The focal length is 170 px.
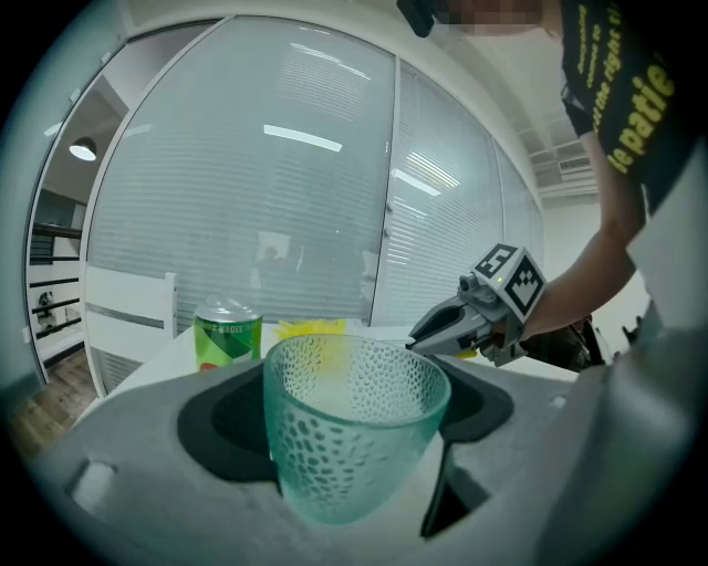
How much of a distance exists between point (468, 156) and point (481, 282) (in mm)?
1193

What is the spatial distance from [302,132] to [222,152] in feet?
0.889

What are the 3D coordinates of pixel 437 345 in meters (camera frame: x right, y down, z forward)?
(0.099, 0.081, 0.183)

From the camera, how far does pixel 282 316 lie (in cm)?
48.5

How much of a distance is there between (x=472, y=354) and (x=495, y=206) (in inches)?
52.70

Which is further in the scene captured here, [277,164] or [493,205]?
[493,205]

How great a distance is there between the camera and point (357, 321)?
0.586m

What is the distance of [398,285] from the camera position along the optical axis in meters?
0.647

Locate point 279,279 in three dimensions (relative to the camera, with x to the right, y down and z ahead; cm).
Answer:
(-23.1, -0.1, 47.3)

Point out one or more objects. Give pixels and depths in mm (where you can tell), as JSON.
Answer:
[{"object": "green drink can", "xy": [227, 338], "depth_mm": 109}, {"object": "dimpled pale-green glass cup", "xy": [354, 427]}]

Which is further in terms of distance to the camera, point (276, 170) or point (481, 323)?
point (276, 170)

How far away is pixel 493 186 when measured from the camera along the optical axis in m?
0.966

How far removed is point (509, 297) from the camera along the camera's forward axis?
0.144 m

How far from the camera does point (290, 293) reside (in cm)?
49.0

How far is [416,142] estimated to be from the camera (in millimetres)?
646

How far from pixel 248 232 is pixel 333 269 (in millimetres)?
283

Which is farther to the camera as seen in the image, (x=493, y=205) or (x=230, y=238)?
(x=493, y=205)

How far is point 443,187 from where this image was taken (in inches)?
28.60
